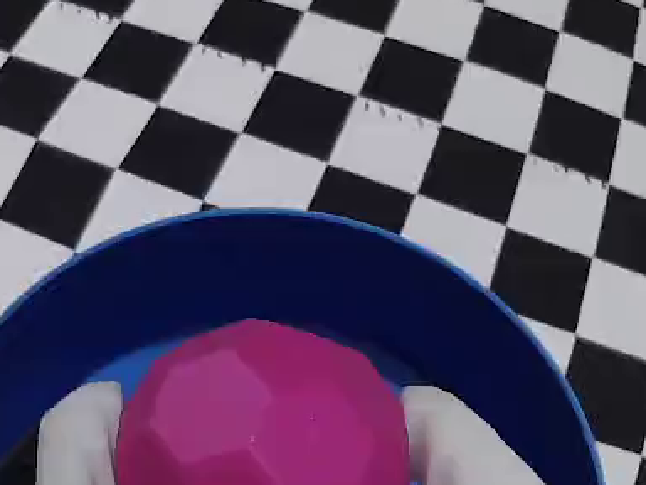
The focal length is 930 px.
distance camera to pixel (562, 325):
0.18 meters
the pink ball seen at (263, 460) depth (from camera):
0.10 meters
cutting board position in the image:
not in frame
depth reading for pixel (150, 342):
0.17 meters
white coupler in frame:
no
